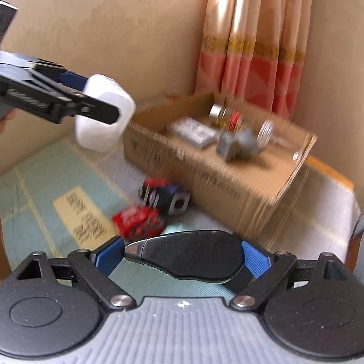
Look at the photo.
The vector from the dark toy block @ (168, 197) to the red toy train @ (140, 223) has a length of 4.4 centimetres.
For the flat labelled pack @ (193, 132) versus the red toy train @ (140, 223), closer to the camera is the red toy train.
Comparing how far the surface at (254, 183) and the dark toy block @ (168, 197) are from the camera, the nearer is the dark toy block @ (168, 197).
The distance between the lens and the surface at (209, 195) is 25.1 centimetres.
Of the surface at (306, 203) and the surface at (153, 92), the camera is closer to the surface at (306, 203).
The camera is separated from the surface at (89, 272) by 7.0 centimetres.
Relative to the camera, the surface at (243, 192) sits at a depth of 20.9 centimetres.
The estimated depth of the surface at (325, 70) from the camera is 71.6 centimetres.
